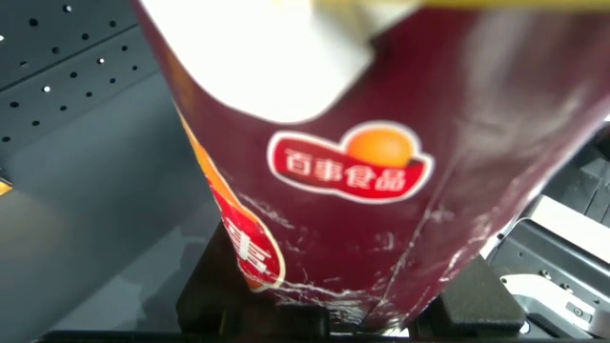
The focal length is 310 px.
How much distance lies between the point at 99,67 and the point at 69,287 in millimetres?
192

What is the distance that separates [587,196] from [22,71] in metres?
0.68

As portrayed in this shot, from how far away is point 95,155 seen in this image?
27.3 centimetres

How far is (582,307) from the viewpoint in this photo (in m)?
0.38

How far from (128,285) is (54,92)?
7.10 inches

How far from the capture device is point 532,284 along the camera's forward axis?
0.40 meters

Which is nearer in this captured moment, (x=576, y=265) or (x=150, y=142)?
(x=150, y=142)

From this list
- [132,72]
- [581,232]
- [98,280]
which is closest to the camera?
[98,280]

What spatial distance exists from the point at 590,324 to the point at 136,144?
542mm

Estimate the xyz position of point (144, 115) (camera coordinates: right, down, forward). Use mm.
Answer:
(-155, -58, 298)

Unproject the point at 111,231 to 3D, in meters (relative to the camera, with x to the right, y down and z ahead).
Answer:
(-0.152, 0.044, 0.243)

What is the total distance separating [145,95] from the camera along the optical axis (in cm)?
31.0

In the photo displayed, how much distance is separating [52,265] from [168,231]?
0.08 meters

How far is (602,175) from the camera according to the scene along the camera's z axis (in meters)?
0.47

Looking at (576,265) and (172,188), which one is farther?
(576,265)

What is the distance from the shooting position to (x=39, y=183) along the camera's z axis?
0.26 meters

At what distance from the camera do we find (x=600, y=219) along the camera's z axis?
0.43 metres

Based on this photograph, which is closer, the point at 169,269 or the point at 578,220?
the point at 169,269

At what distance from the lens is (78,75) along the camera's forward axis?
0.899 feet

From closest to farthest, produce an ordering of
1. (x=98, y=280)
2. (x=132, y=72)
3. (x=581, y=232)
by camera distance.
(x=98, y=280) < (x=132, y=72) < (x=581, y=232)

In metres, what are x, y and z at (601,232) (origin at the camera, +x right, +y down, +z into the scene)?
(0.403, 0.078, 0.417)

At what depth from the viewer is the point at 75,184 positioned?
0.26m

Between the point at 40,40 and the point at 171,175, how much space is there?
141 mm
